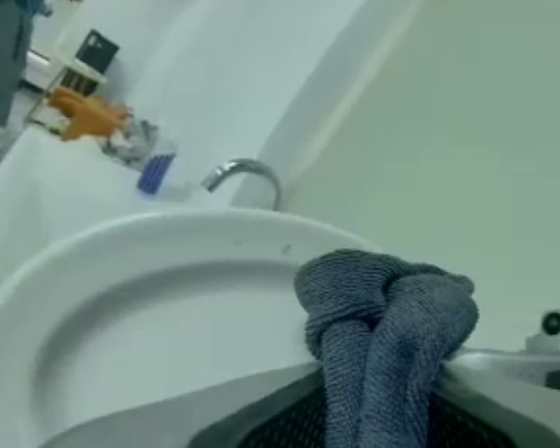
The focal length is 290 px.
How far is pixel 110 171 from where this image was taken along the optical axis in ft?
2.694

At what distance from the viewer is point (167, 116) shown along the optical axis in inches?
60.56

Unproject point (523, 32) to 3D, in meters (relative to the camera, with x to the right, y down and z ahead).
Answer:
(0.601, -0.510, 0.507)

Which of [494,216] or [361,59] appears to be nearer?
[494,216]

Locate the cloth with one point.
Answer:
(386, 317)

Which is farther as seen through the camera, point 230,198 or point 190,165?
point 190,165

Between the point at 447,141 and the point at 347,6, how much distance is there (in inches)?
20.84

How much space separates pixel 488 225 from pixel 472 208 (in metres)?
0.052

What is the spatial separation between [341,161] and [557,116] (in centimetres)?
55.8

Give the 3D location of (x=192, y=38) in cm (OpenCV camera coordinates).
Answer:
(-66.0, -127.3, 189.4)

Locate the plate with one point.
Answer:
(96, 321)

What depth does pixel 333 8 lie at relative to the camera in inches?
31.30

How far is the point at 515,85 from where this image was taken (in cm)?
50.4

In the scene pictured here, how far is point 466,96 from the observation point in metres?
0.588

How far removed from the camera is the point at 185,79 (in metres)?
1.565

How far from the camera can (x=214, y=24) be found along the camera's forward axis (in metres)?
1.643

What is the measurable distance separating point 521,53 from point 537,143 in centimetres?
27.4

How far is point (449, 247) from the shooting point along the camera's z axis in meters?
0.538

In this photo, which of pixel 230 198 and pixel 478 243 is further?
pixel 230 198
